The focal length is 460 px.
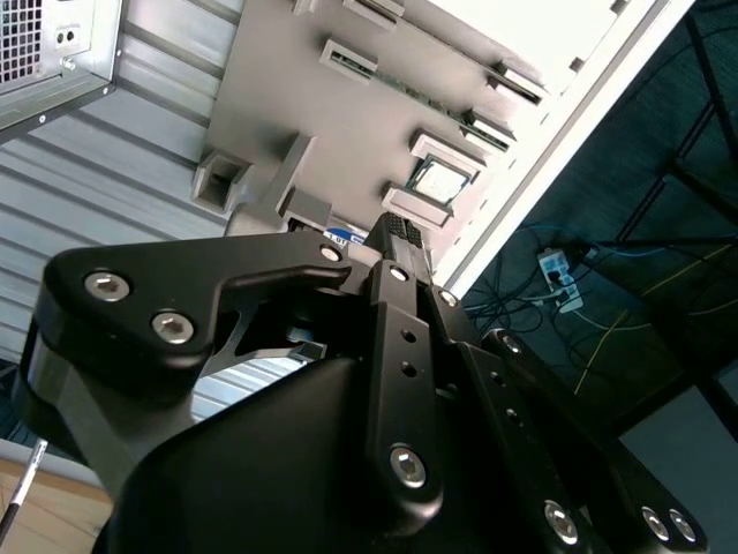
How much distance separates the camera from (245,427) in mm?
67

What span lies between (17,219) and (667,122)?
4.236 feet

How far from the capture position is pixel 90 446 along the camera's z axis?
0.070 m

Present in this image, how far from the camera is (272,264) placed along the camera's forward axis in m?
0.099

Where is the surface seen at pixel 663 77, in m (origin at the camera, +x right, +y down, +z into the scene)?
(0.683, -0.454, 1.041)

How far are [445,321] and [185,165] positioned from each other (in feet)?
1.055

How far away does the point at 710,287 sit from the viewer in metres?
1.359

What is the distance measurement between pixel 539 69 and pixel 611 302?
1290 mm

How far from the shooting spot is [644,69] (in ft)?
3.393

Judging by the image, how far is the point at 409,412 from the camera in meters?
0.075

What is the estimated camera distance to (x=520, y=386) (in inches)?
4.35

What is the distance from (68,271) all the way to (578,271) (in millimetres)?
1417

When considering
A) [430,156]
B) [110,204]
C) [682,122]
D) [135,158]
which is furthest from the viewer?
[682,122]

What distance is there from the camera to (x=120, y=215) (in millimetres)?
402

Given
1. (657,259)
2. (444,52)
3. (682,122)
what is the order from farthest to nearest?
(657,259), (682,122), (444,52)

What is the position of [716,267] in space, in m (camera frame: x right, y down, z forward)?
(1.019, -0.022, 1.316)

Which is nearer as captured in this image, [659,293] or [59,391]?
[59,391]

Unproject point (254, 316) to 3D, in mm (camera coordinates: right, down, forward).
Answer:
(-26, 10, 106)

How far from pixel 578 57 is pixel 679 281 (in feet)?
4.310

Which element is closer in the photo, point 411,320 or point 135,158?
point 411,320

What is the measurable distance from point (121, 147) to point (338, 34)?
19.8cm

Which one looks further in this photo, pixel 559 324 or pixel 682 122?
pixel 559 324

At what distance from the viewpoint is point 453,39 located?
0.988ft
